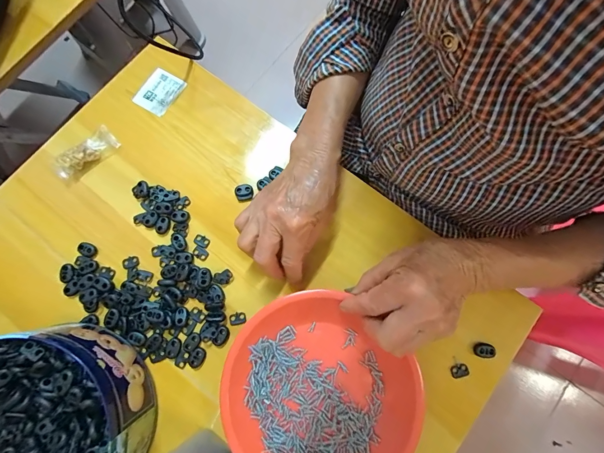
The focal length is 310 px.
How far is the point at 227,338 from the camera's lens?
33.5 cm

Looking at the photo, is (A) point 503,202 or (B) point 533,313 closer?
(A) point 503,202

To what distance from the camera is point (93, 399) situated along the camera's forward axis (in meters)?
0.264

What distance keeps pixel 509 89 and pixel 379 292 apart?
17.8cm

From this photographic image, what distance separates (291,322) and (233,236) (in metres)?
0.122

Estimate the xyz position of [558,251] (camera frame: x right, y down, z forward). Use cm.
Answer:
(23.0, 2.3, 27.4)

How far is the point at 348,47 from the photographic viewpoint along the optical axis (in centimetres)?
33.3

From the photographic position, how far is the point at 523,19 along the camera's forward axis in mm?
152

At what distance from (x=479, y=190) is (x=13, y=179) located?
54.9 centimetres

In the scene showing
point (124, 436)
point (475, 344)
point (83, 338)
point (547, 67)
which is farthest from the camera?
point (475, 344)

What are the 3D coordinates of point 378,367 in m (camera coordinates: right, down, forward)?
(0.081, 0.151, 0.327)

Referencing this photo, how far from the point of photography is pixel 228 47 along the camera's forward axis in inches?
38.12

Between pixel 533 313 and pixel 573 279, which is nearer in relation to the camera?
pixel 573 279

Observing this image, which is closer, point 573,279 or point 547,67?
point 547,67

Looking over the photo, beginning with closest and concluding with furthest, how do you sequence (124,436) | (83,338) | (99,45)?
(124,436)
(83,338)
(99,45)

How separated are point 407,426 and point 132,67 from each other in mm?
541

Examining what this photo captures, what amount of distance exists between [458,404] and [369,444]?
10.1 centimetres

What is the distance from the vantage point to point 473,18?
165 mm

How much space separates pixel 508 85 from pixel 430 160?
96mm

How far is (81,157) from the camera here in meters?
0.373

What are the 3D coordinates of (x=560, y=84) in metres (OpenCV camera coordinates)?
(0.137, -0.075, 0.162)

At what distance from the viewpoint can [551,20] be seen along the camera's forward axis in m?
0.151

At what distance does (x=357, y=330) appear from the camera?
32.9cm
